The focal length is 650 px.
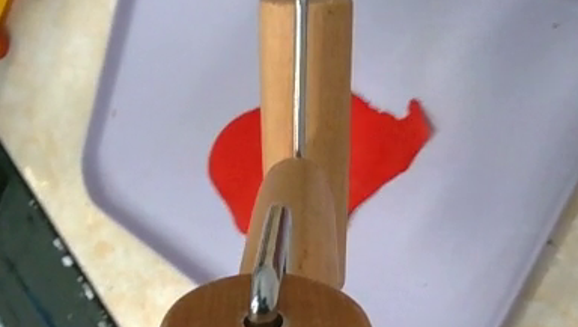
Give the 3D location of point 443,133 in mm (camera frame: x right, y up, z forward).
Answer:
(73, 14, 314)

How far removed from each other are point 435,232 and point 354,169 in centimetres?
5.5

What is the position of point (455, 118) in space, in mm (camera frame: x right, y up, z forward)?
(78, 20, 310)

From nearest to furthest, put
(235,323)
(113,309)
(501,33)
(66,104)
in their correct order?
(235,323) → (501,33) → (113,309) → (66,104)

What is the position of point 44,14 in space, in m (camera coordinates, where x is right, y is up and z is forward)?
(-0.188, 0.113, 0.514)

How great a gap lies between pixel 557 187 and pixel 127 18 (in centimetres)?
30.1

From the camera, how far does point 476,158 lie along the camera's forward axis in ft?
0.994

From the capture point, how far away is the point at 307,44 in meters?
0.195

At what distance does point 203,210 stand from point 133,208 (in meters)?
0.068

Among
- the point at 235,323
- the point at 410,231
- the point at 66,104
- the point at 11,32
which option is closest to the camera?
the point at 235,323

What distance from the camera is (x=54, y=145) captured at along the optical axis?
50.8cm

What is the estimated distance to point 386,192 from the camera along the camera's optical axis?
33.0 centimetres

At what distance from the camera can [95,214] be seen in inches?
18.81

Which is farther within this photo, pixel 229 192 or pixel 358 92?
pixel 229 192

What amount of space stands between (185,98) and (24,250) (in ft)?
0.722

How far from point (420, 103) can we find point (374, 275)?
0.090m

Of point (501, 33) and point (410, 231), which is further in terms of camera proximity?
point (410, 231)

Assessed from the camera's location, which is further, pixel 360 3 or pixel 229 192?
pixel 229 192

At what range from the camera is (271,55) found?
200 mm

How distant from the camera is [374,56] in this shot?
33.7cm

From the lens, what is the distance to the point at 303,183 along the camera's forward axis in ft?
0.547

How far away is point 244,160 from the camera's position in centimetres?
38.6

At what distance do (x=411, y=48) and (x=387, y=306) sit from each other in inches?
5.06
